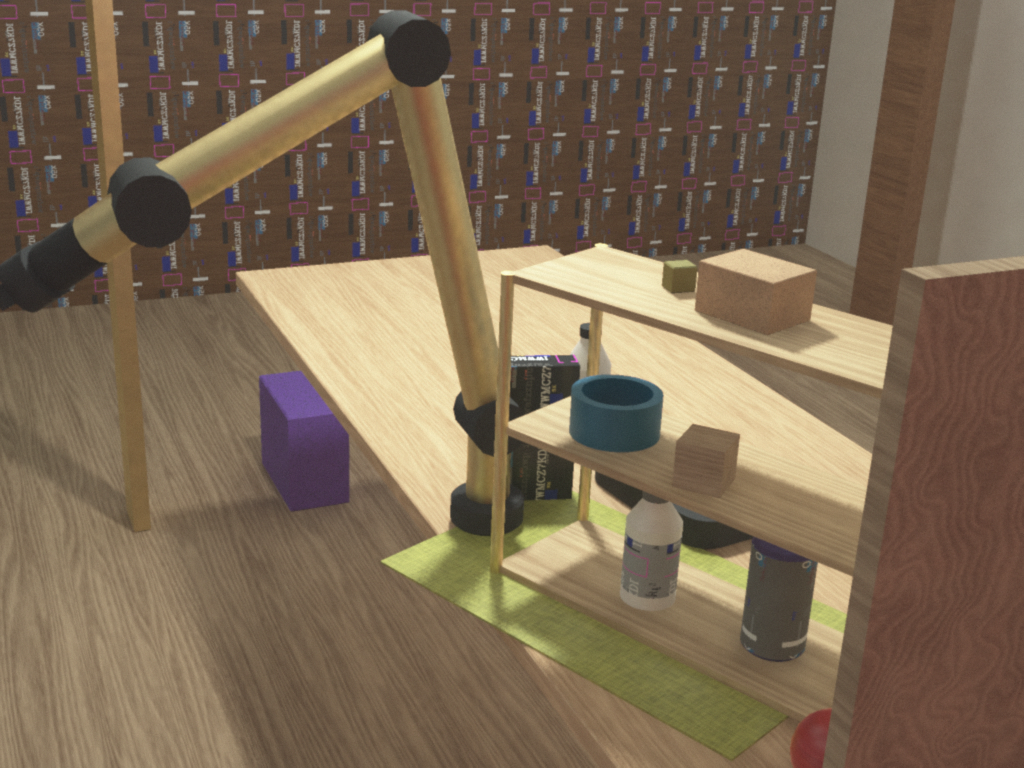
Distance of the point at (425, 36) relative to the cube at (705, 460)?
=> 0.50 m.
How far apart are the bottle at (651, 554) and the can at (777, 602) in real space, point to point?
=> 0.15 m.
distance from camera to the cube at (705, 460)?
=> 1.26 m.
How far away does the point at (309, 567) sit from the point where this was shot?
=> 2.77 m.
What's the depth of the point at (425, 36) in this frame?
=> 1.30 m.
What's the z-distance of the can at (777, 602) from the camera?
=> 1.29 m.
